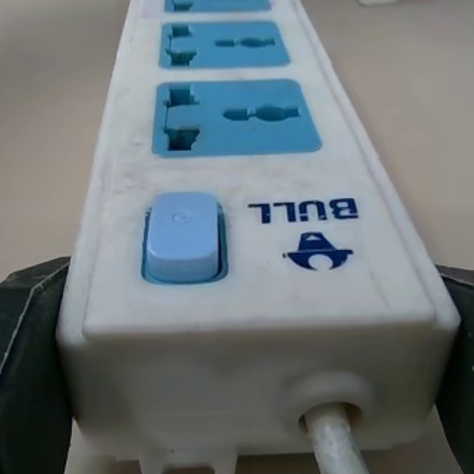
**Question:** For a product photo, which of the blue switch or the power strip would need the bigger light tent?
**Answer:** The power strip

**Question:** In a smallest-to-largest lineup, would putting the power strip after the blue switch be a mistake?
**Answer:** No

